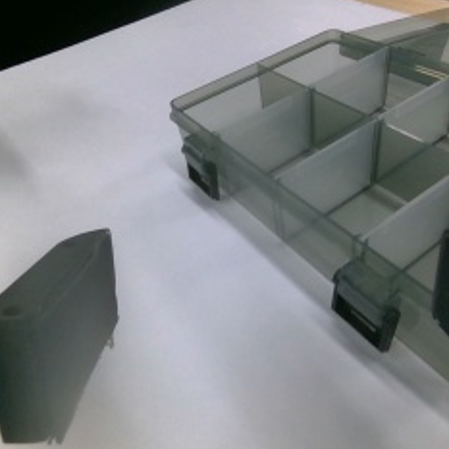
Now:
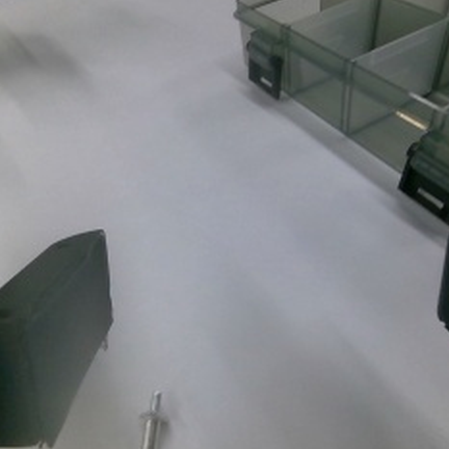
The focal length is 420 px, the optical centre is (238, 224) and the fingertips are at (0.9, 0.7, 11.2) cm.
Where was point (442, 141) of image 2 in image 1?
[364, 273]
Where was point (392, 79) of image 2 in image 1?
[317, 195]
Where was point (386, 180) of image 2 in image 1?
[322, 294]
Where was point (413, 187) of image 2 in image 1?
[345, 309]
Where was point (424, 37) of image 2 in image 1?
[352, 141]
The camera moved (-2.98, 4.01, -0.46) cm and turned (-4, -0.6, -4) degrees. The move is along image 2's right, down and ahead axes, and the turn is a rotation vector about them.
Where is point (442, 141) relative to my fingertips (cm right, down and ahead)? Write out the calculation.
Match in image 1: (364, 273)
Lens distortion: small
Without the rotation = (364, 273) rotated by (4, 0.6, 4) degrees = (365, 252)
Disparity in y = 252 - 141 = 111 px
Pixels from centre = 252 - 224 = 28 px
Depth = (focal length * move down - pixels from centre * move ahead) / disparity = (420 * 4.01 - 28 * (-0.46)) / 111 = (1684.2 - (-12.88)) / 111 = 1697.08 / 111 = 15.3 cm
Right of the camera = (x - centre x) * depth / focal length = (442 - 238) * 15.3 / 420 = 7.4 cm
Down from the camera = (y - centre y) * depth / focal length = (141 - 224) * 15.3 / 420 = -3.0 cm
From the fingertips = (right, down, depth) - fingertips = (7.4, -3.0, 15.3) - (0.9, 0.7, 11.2) = (6.5, -3.7, 4.1) cm
Between the fingers? no
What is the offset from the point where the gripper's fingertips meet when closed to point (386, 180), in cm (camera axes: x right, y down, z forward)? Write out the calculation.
Match in image 1: (322, 294)
Lens distortion: small
Without the rotation = (322, 294) rotated by (4, 0.6, 4) degrees = (322, 270)
Disparity in y = 270 - 180 = 90 px
Pixels from centre = 270 - 224 = 46 px
Depth = (focal length * move down - pixels from centre * move ahead) / disparity = (420 * 4.01 - 46 * (-0.46)) / 90 = (1684.2 - (-21.16)) / 90 = 1705.36 / 90 = 18.9 cm
Right of the camera = (x - centre x) * depth / focal length = (386 - 238) * 18.9 / 420 = 6.7 cm
Down from the camera = (y - centre y) * depth / focal length = (180 - 224) * 18.9 / 420 = -2.0 cm
From the fingertips = (right, down, depth) - fingertips = (6.7, -2.0, 18.9) - (0.9, 0.7, 11.2) = (5.8, -2.7, 7.7) cm
Between the fingers? no
